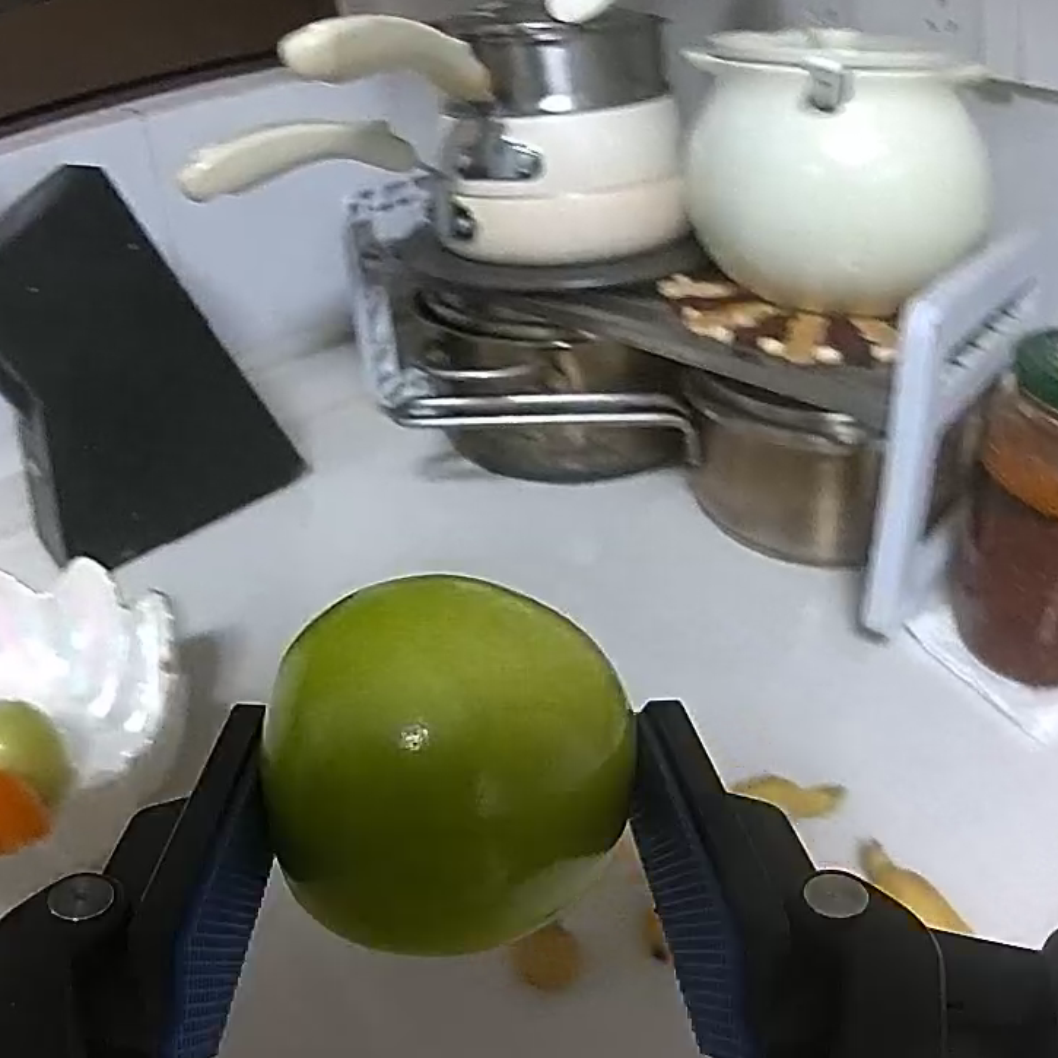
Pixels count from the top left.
Depth check: which is nearer the camera, the green apple near [444, 731] or the black knife block near [145, 435]?
green apple
The green apple near [444, 731] from the black knife block near [145, 435], distance in millimeters?
454
How wide is the green apple near [444, 731] where the fingers would close on it in millimeters?
45
